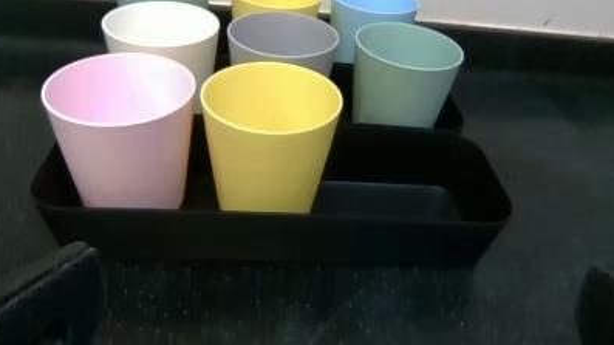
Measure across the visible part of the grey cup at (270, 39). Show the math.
Physical size ≈ 7.4 cm
Edges: (228, 34), (336, 47)
Size in pixels = √((336 - 228)² + (47 - 34)²) = 109 px
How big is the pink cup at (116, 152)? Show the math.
Physical size ≈ 8.7 cm
Edges: (115, 207), (119, 52)
Size in pixels = √((119 - 115)² + (207 - 52)²) = 155 px
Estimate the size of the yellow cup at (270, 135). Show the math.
Physical size ≈ 8.4 cm
Edges: (268, 211), (273, 63)
Size in pixels = √((273 - 268)² + (211 - 63)²) = 148 px
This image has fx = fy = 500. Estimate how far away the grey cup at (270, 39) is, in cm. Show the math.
Distance from the camera = focal length × physical size / size in pixels = 500 × 7.4 / 109 = 33.9 cm
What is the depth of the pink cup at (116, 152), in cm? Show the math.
Distance from the camera = focal length × physical size / size in pixels = 500 × 8.7 / 155 = 28.1 cm
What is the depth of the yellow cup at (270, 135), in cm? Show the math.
Distance from the camera = focal length × physical size / size in pixels = 500 × 8.4 / 148 = 28.4 cm
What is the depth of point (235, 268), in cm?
28.1
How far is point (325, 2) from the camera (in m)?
0.47
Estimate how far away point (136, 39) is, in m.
0.35
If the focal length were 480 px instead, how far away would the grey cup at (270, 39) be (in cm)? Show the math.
Distance from the camera = focal length × physical size / size in pixels = 480 × 7.4 / 109 = 32.6 cm
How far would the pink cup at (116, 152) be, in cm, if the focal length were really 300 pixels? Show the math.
Distance from the camera = focal length × physical size / size in pixels = 300 × 8.7 / 155 = 16.8 cm
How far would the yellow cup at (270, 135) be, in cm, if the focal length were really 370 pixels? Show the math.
Distance from the camera = focal length × physical size / size in pixels = 370 × 8.4 / 148 = 21.0 cm
